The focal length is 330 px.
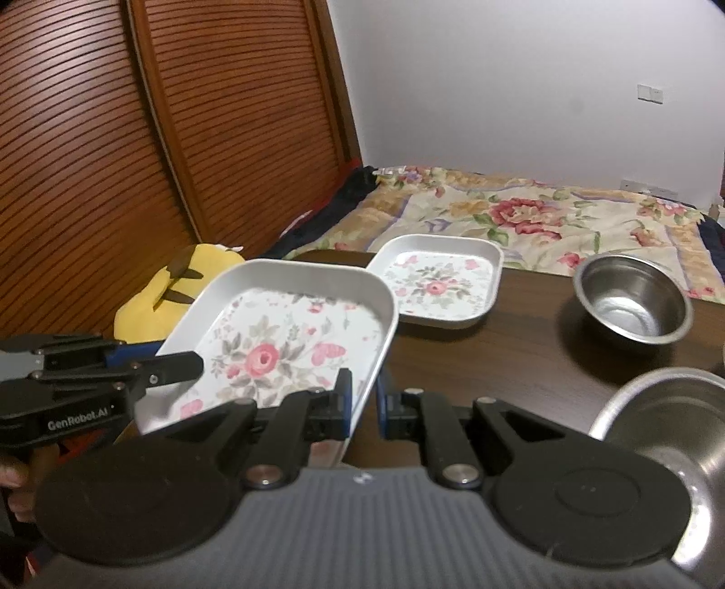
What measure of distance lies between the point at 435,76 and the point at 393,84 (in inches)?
10.92

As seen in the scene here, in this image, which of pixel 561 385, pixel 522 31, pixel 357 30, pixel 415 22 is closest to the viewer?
pixel 561 385

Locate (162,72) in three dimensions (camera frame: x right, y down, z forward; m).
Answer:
(-0.483, -0.542, 0.556)

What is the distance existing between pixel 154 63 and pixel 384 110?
1.682m

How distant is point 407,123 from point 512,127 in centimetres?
67.0

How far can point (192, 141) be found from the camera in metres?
0.699

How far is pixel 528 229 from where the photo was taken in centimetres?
91.2

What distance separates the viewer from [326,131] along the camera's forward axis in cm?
115.7

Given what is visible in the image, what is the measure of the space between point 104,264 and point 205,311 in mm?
633

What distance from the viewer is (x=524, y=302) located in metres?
0.313

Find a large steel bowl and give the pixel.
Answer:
(671, 422)

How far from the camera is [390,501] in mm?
51

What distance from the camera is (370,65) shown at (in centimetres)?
175.4

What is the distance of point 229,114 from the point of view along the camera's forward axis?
0.773m

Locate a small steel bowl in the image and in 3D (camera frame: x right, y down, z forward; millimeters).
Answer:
(632, 301), at (270, 3, 259)

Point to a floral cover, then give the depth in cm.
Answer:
(521, 213), 99.9 cm

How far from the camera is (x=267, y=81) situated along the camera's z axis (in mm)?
849

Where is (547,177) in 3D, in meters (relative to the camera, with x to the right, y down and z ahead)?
(1.085, -0.722, 1.690)

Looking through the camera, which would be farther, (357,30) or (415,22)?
(357,30)

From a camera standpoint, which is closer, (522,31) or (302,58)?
(302,58)

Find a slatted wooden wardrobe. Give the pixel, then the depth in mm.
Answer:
(159, 127), 605 mm
